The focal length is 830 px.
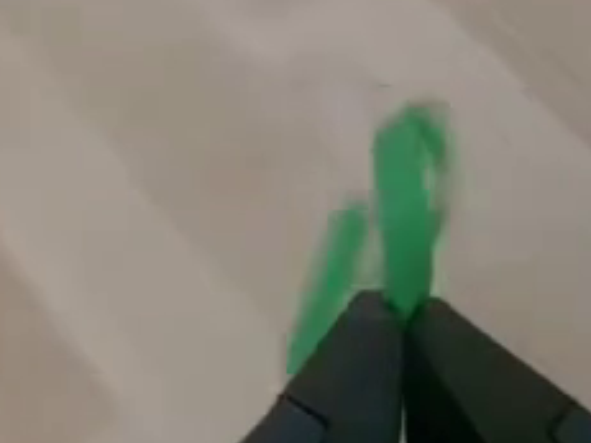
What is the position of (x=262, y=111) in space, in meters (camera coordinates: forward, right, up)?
(0.229, -0.009, 0.030)

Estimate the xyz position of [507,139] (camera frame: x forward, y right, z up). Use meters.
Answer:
(0.206, 0.053, 0.021)

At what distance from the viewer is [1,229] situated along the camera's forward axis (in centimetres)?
25.3

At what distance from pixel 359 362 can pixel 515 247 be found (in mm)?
130

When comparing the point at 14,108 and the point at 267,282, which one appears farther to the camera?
the point at 14,108

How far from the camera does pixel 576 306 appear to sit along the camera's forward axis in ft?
0.645

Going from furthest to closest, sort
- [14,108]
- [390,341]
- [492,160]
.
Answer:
[14,108], [492,160], [390,341]

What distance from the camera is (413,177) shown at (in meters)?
0.211

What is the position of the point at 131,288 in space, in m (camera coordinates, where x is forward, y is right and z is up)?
(0.237, -0.046, -0.018)

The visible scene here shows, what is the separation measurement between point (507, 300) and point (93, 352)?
11.6 cm

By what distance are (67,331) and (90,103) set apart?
0.066 m

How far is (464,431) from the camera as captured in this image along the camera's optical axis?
78 mm

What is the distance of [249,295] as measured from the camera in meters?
0.225

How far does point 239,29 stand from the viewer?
0.233m

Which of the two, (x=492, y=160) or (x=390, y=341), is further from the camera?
(x=492, y=160)

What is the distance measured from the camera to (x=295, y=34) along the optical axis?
22.7 cm

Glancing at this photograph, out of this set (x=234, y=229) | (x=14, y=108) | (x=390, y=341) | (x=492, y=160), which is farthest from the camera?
(x=14, y=108)

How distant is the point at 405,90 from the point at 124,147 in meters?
0.083

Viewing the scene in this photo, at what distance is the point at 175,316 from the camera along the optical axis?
0.232 meters

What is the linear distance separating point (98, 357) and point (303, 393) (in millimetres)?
173

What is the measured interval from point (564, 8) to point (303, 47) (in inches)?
2.73

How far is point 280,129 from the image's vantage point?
22.6 cm

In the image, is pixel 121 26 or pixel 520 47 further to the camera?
pixel 121 26
